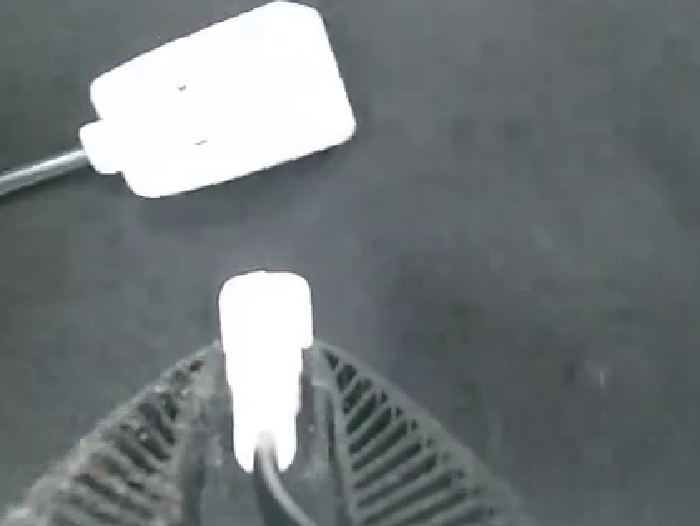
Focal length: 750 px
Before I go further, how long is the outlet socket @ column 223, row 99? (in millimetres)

Around 61 millimetres.

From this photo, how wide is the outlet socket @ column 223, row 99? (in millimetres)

Around 33 millimetres.

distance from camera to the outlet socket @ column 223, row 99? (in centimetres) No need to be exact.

Around 17 centimetres.

